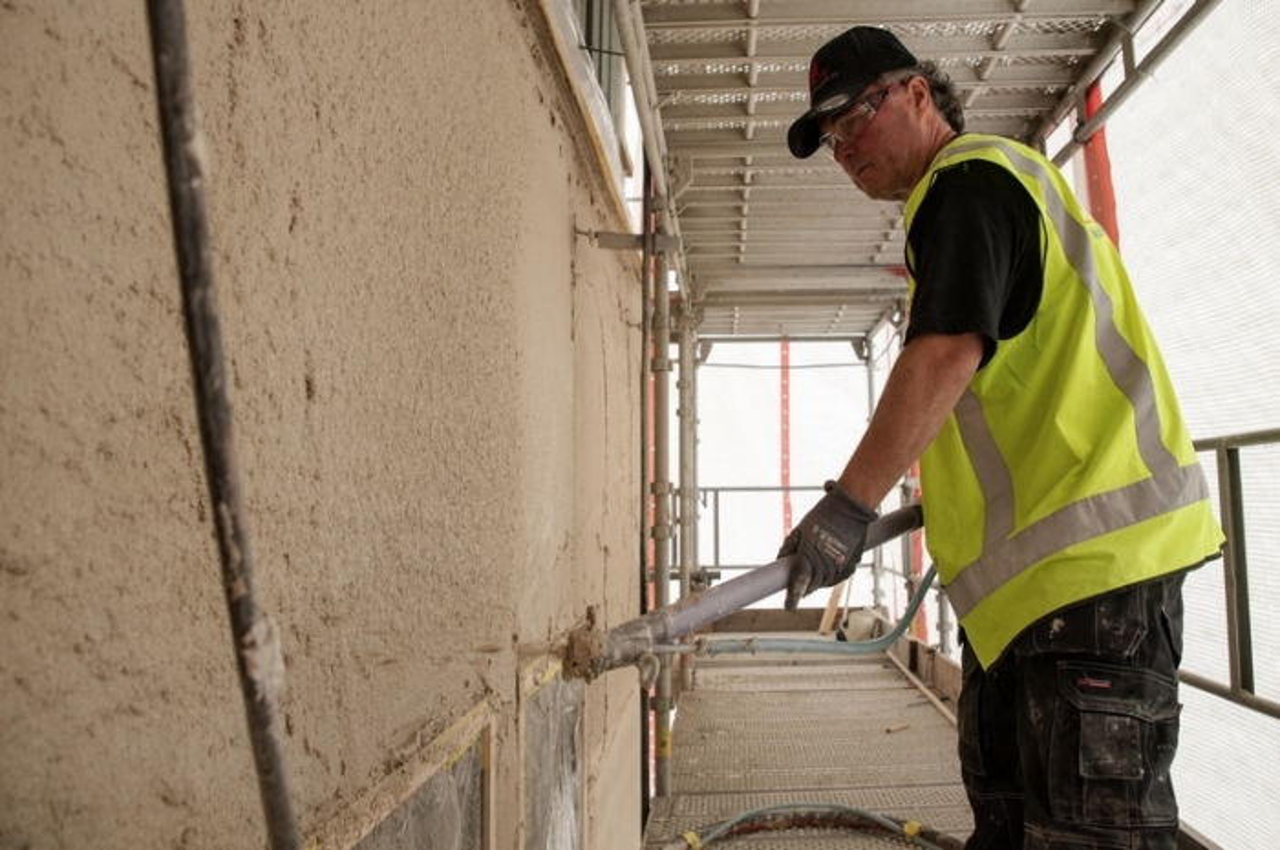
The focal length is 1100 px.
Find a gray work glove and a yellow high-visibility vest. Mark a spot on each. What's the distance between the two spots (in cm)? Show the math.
Gray work glove: pixel (827, 543), depth ≈ 160.9 cm
Yellow high-visibility vest: pixel (1059, 439), depth ≈ 158.8 cm
Offset across the image ≈ 36.4 cm
Depth offset = 160.9 − 158.8 = 2.1 cm
Distance = √(offset across the image² + depth offset²) = √(36.4² + 2.1²) = 36.5 cm
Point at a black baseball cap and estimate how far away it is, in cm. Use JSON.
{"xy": [843, 79], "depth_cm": 185.9}
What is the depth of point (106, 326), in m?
0.909
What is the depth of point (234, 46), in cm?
104.5
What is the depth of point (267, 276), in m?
1.095
